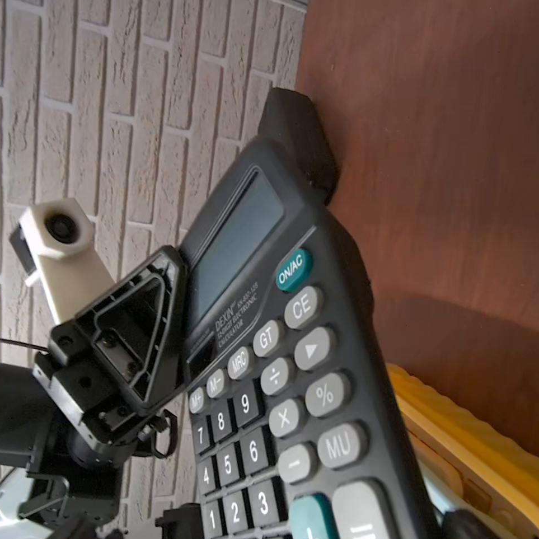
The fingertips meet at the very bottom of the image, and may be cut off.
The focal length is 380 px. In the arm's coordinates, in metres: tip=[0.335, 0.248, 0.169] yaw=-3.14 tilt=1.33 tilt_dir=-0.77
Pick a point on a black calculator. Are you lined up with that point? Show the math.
Black calculator: pixel (320, 528)
Spot straight below the gripper: (366, 528)
Offset right in the image ≈ -0.016 m
Offset up in the image ≈ -0.003 m
Image right, in the arm's axes = (cos(yaw), sin(yaw)) = (cos(-3.14), sin(-3.14)) = (-1.000, -0.002)
Image up, in the arm's axes = (-sin(yaw), cos(yaw)) = (0.002, -1.000)
Move = offset right × image right + offset up × image up = -0.016 × (-1.000, -0.002) + (-0.003) × (0.002, -1.000) = (0.016, 0.003) m
Target = tip + move = (0.335, 0.248) + (0.016, 0.003) = (0.351, 0.251) m
Length of the move = √(0.016² + 0.003²) = 0.016 m
Lined up (within 0.02 m)? 0.016 < 0.02, so yes
